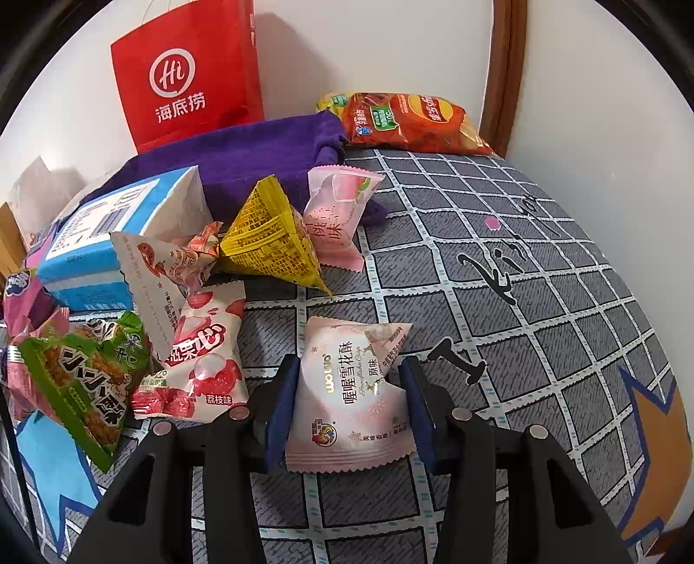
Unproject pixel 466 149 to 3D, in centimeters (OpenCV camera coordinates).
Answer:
(15.2, -19.4, 29.3)

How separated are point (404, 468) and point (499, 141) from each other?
0.621 m

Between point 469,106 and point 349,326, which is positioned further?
point 469,106

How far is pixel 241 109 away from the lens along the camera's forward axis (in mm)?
302

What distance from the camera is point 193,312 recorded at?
12.2 cm

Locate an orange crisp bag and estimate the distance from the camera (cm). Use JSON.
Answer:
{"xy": [411, 122], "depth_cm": 27.6}

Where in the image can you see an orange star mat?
[651,456]

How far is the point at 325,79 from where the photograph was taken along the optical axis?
0.371 metres

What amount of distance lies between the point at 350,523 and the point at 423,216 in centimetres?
19.8

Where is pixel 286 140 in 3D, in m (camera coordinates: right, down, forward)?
(-0.086, -0.200, 0.296)

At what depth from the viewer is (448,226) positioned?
18.8 centimetres

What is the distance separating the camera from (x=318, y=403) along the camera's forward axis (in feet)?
0.307

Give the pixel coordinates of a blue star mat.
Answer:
(52, 467)

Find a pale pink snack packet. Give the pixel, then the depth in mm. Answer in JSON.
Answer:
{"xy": [350, 399], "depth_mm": 94}

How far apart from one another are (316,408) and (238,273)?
0.316 feet

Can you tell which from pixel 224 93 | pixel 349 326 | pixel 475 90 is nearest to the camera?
pixel 349 326

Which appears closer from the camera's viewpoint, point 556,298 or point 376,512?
point 376,512

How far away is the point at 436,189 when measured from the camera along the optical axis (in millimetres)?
228

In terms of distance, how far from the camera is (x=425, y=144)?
289mm

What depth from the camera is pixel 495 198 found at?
0.231m

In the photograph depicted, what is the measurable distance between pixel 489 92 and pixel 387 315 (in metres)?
0.576
